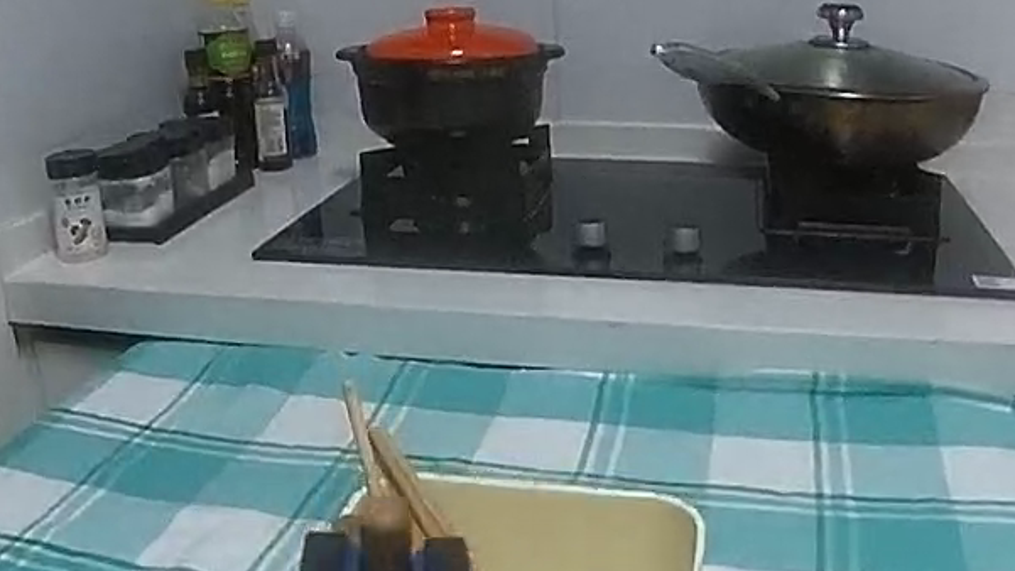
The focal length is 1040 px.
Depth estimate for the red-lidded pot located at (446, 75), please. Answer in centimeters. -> 106cm
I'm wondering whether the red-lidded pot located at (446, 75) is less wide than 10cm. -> No
